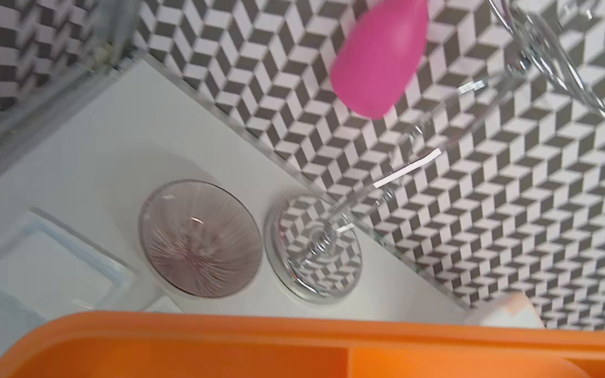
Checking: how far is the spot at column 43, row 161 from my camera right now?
Approximately 39.4 centimeters
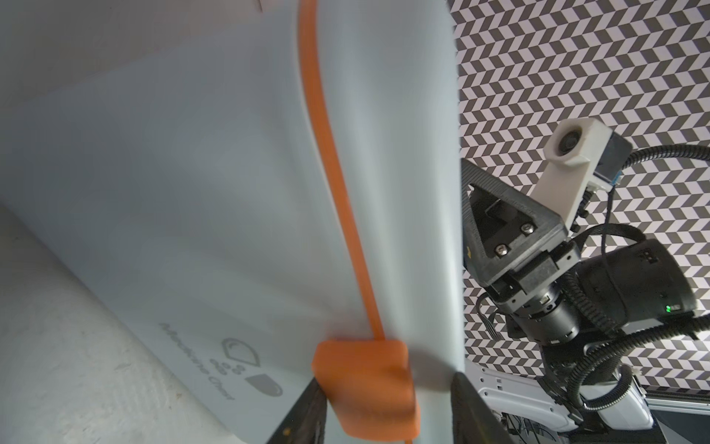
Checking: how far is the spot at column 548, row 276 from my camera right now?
Approximately 16.5 centimeters
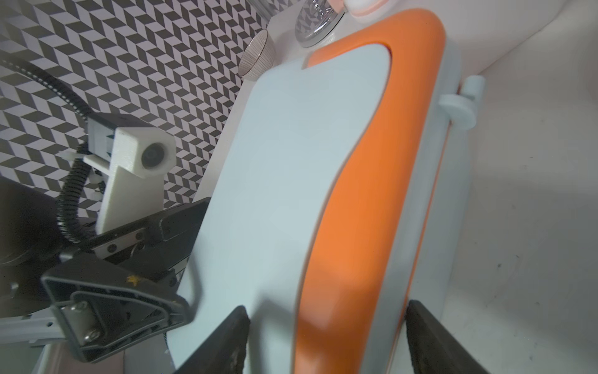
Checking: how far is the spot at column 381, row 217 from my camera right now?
Approximately 7.3 centimeters
